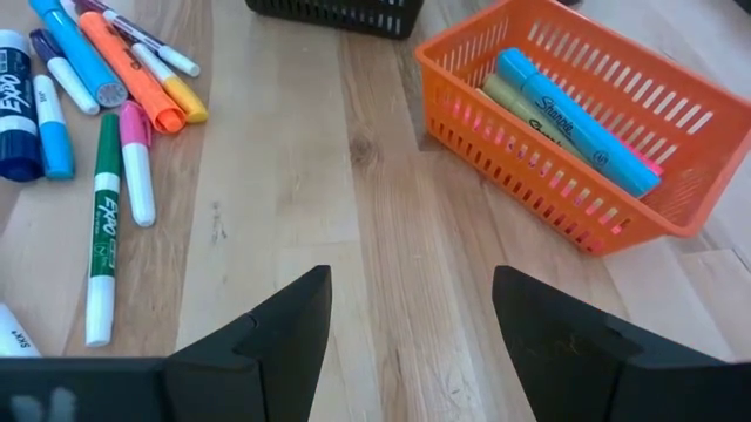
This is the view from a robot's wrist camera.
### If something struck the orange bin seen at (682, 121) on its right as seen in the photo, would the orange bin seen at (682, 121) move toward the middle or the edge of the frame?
the middle

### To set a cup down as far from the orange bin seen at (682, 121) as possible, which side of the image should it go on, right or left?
left

